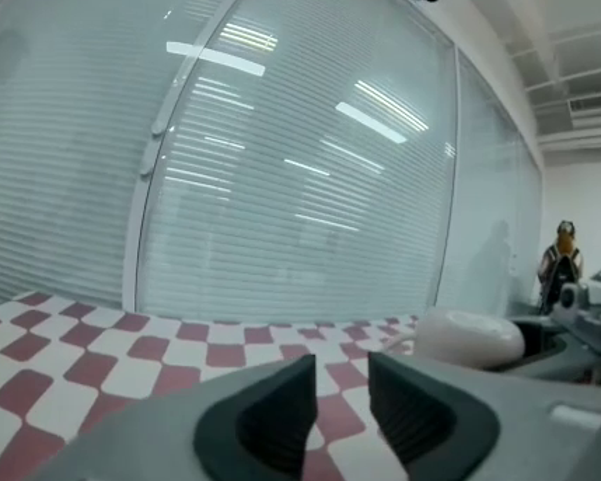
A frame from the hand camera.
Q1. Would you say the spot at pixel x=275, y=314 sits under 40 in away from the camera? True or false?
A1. True

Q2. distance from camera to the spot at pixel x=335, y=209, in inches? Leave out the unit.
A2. 26.2

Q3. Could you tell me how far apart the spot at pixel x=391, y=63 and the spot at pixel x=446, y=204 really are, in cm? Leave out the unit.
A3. 71.1

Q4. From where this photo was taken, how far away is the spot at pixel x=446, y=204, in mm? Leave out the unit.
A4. 880

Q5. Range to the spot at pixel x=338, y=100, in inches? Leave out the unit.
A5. 25.8

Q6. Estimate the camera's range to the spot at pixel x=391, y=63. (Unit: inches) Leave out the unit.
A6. 29.1

